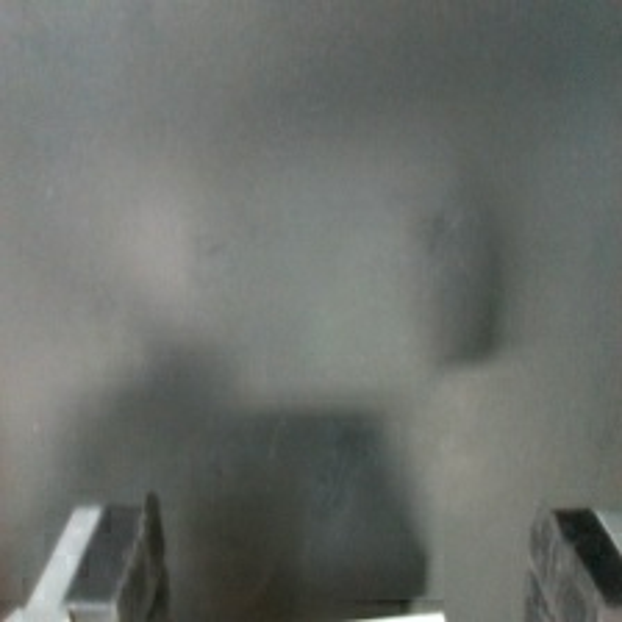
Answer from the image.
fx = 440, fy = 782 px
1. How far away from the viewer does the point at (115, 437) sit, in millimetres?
About 95 millimetres.
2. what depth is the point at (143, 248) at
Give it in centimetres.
Close to 8.5 centimetres.
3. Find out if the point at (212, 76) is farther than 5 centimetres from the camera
yes
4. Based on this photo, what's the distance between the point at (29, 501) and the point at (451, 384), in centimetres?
Just about 9.5 centimetres.
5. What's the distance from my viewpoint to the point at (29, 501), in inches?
Approximately 3.8 inches.
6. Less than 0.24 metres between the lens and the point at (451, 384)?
yes
